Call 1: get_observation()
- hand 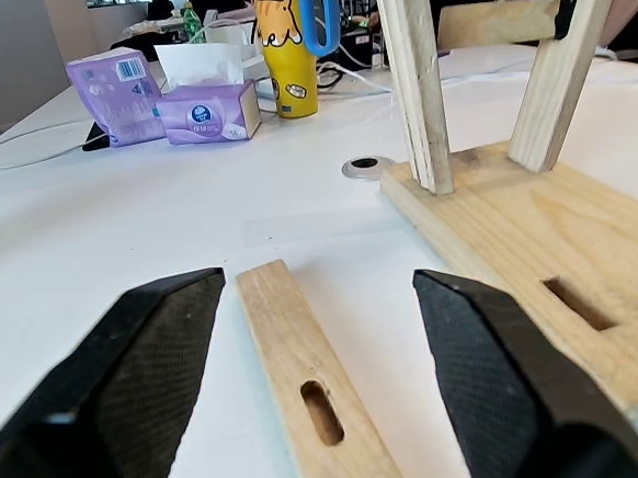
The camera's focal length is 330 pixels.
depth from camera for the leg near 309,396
14.5 cm
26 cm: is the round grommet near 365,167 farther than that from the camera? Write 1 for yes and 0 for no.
1
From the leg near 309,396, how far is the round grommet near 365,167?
26.1 cm
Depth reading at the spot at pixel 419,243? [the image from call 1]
24.5 cm
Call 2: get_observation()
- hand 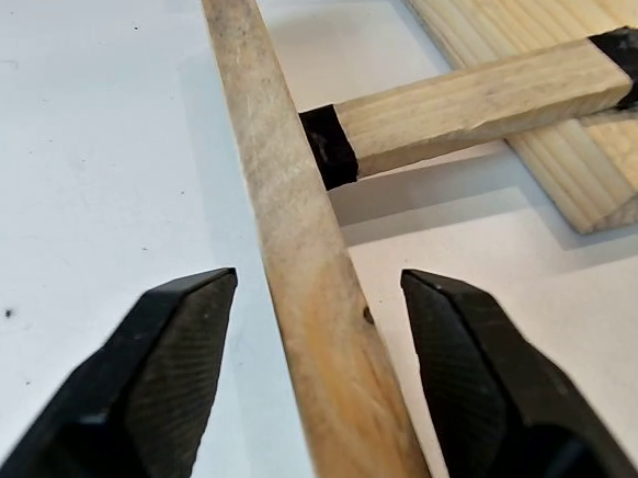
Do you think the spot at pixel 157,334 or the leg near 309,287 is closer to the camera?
the spot at pixel 157,334
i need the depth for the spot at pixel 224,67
12.2 cm
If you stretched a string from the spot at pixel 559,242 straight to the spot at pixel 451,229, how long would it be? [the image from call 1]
6.0 cm
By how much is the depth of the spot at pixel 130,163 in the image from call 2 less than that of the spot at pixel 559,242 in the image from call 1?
6.1 cm
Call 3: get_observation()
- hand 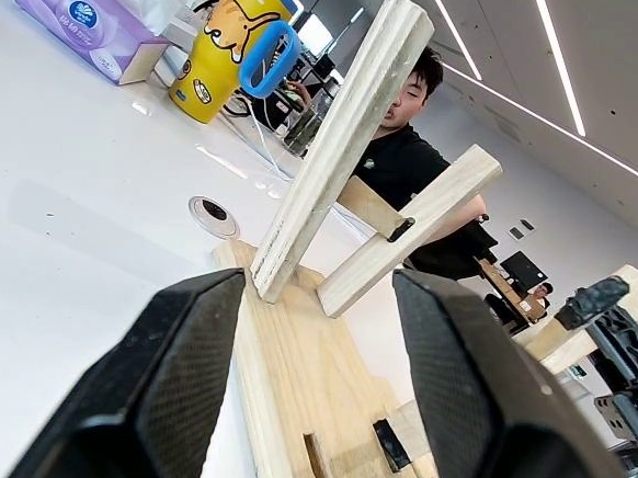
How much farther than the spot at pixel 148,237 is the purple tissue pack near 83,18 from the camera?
10.4 cm
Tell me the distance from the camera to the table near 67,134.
26.3 cm
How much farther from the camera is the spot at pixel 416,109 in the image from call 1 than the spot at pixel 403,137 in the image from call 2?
11.8 cm
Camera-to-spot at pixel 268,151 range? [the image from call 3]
64.8 cm
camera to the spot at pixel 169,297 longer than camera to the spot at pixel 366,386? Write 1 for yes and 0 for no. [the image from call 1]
0
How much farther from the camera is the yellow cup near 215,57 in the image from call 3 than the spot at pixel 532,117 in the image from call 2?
33.6 cm
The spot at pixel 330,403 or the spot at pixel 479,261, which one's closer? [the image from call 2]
the spot at pixel 330,403
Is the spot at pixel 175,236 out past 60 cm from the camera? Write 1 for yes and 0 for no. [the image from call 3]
0
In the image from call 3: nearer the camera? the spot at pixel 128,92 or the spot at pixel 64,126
the spot at pixel 64,126
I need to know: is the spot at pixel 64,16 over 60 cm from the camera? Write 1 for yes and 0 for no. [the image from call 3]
0
